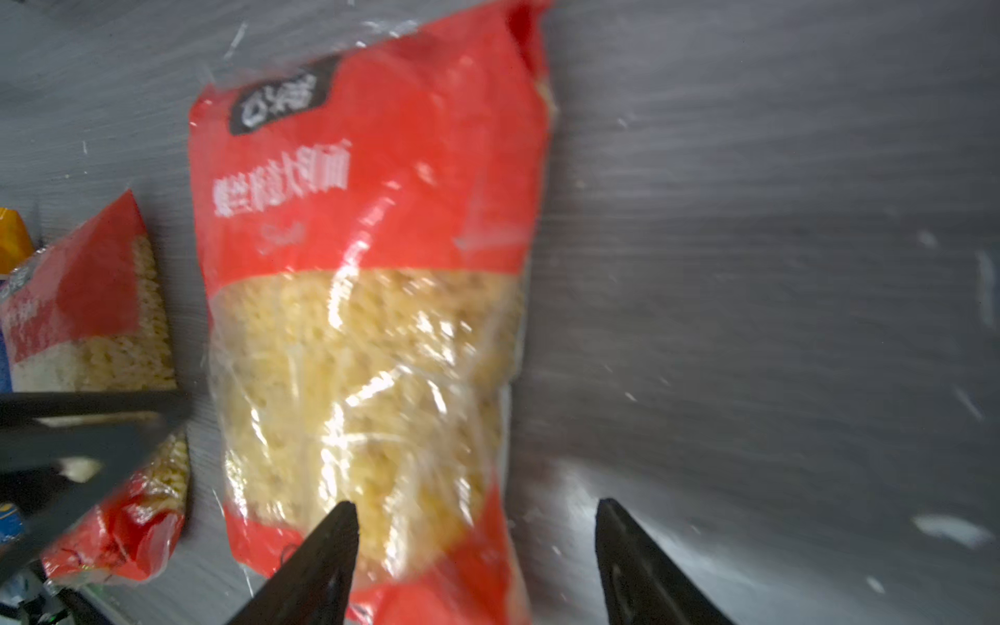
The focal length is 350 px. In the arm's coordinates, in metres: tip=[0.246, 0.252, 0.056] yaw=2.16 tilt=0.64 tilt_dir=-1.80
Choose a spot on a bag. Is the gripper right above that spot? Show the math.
Bag: at (370, 165)
Where the gripper would land: (527, 454)
Error right in the image ≈ -0.028 m
Error up in the image ≈ 0.090 m
Image right, in the arm's axes = (cos(yaw), sin(yaw)) = (cos(2.16), sin(2.16)) = (-0.556, 0.831)
Image up, in the arm's axes = (-sin(yaw), cos(yaw)) = (-0.831, -0.556)
Move = error right × image right + error up × image up = -0.028 × (-0.556, 0.831) + 0.090 × (-0.831, -0.556) = (-0.059, -0.073) m
Target = tip + move = (0.246, 0.252) + (-0.059, -0.073) = (0.187, 0.179) m
Distance to move = √((-0.059)² + (-0.073)²) = 0.094 m
Lined up (within 0.02 m)? 0.094 ≥ 0.02, so no
